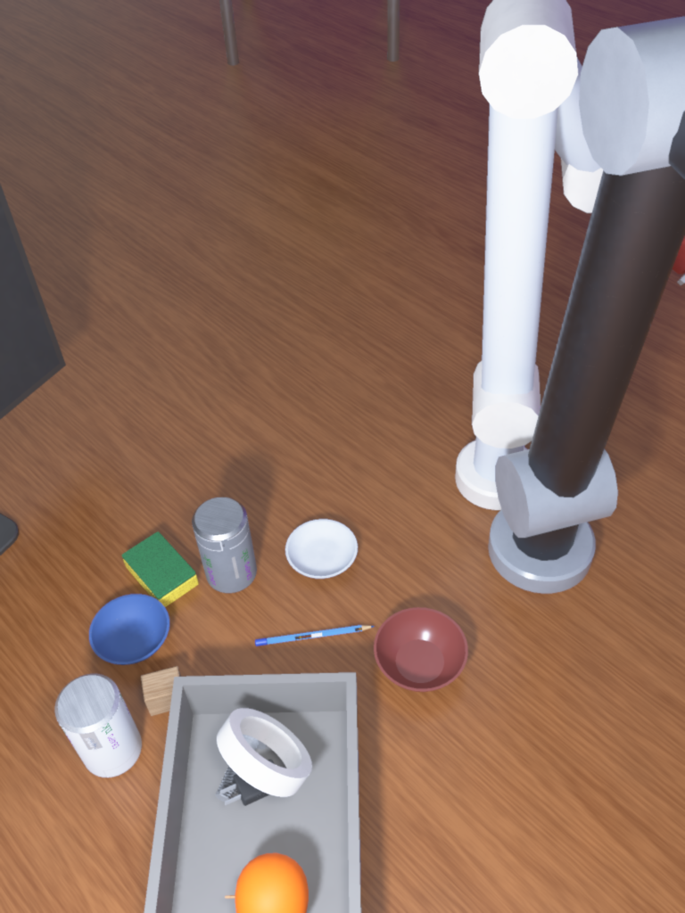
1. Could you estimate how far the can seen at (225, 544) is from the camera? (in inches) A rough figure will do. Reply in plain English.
From where the picture was taken, the can seen at (225, 544) is about 42 inches away.
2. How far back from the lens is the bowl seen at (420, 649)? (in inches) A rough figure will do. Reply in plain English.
The camera is separated from the bowl seen at (420, 649) by 42 inches.
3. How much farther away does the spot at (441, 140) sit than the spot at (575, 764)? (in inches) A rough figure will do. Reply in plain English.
Compared with the spot at (575, 764), the spot at (441, 140) is farther from the lens by 35 inches.
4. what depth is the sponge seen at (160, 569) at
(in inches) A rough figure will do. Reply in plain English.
The z-distance from the camera to the sponge seen at (160, 569) is 45 inches.
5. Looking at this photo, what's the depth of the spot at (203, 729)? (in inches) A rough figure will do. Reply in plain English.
The camera sees the spot at (203, 729) at a depth of 40 inches.
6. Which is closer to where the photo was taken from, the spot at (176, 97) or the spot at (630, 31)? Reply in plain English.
From the camera's viewpoint, the closer of the spot at (176, 97) and the spot at (630, 31) is the spot at (630, 31).
